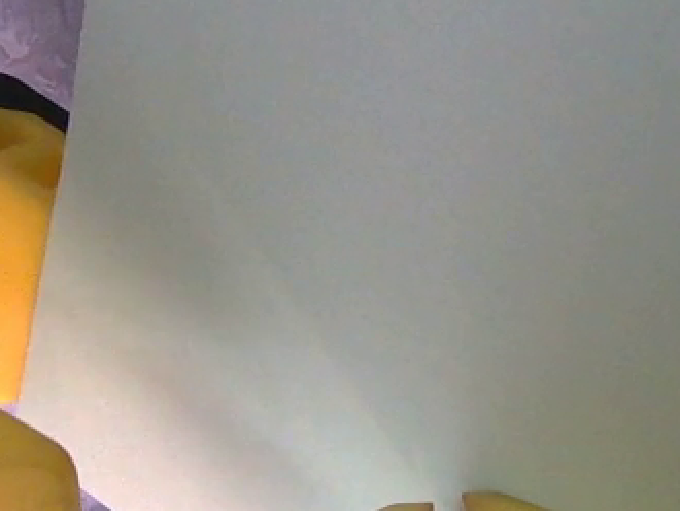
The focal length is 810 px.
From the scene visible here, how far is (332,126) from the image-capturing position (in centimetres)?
8.9

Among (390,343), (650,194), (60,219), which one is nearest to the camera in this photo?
(650,194)

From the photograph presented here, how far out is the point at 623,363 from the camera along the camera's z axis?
0.224ft

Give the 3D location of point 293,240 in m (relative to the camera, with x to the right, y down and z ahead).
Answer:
(-0.005, -0.002, 0.101)

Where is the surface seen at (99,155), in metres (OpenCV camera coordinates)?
(-0.035, -0.015, 0.123)

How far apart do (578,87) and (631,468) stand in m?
0.035

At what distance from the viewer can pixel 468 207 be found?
0.077 metres

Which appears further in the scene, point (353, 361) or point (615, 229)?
point (353, 361)

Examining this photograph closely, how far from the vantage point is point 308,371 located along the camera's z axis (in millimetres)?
107

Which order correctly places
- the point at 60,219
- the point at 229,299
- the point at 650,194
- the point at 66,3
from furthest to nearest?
the point at 66,3 → the point at 60,219 → the point at 229,299 → the point at 650,194

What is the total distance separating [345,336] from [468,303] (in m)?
0.022

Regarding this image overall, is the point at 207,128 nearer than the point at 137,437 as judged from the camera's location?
Yes

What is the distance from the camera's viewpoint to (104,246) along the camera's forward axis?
13.1 cm

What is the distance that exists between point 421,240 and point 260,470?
2.21 inches

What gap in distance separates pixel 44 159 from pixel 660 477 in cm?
11.5

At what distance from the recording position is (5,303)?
0.149 meters

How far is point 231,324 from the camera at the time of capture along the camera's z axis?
0.116 metres

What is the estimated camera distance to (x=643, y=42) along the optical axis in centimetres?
5.7

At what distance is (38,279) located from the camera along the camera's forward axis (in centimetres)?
14.4

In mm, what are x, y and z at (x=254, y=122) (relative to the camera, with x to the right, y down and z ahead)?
(-10, -16, 99)

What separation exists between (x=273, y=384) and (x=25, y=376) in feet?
0.212

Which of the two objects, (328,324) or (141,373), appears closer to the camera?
(328,324)
